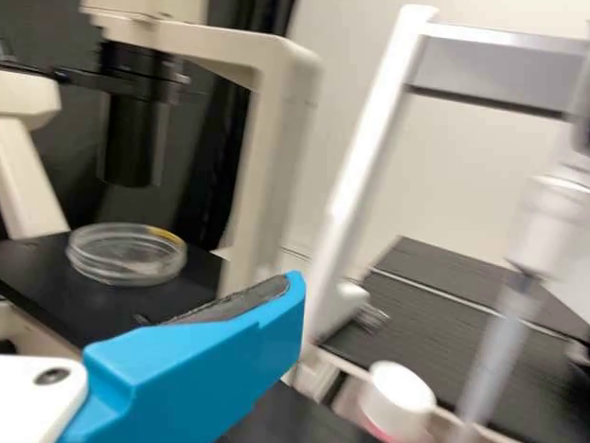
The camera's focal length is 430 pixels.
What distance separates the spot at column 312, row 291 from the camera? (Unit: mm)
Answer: Roughly 341 mm from the viewpoint.
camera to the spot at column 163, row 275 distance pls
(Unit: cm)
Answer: 40.1 cm.
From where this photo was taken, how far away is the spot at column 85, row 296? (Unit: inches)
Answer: 13.9 in or so.
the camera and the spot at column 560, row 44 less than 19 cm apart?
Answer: no
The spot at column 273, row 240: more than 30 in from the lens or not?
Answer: no
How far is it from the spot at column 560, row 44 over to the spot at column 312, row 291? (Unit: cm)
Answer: Straight line: 24.4 cm.
